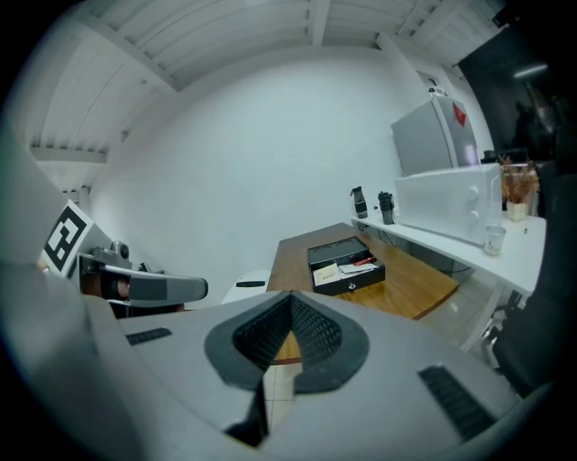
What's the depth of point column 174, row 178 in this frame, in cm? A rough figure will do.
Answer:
Approximately 108 cm.
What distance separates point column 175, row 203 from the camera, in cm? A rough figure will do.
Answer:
The camera is 113 cm from point column 175, row 203.
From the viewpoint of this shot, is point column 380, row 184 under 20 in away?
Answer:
no
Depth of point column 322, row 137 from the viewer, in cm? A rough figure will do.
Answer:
It's about 101 cm away.
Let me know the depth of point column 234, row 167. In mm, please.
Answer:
Close to 1070 mm.
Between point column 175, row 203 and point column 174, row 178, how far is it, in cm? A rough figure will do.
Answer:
Roughly 26 cm in a straight line.
